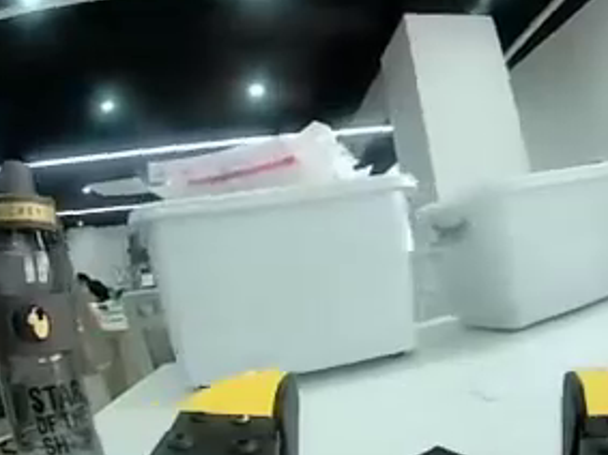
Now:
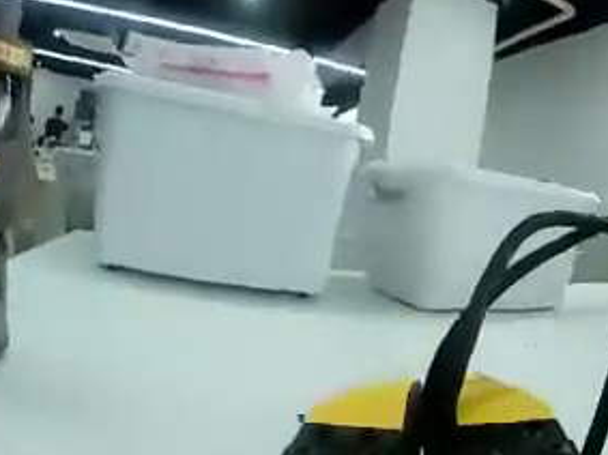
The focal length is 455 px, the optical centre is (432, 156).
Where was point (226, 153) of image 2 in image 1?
[279, 244]
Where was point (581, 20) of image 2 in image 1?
out of view
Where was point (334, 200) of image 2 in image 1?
[398, 254]
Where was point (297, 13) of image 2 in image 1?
[308, 95]
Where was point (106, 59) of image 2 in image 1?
[141, 199]
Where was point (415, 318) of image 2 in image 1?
[514, 341]
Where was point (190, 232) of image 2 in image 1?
[269, 330]
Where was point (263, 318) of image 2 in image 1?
[365, 389]
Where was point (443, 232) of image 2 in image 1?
[514, 247]
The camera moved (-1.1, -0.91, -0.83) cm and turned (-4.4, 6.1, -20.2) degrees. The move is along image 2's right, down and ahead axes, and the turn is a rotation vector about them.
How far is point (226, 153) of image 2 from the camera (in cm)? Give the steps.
In image 1: (279, 244)
Lens distortion: too large to triangulate
Depth ≈ 57.8 cm
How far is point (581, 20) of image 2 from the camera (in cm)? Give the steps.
In image 1: out of view, so can't triangulate
Depth ≈ 366.0 cm
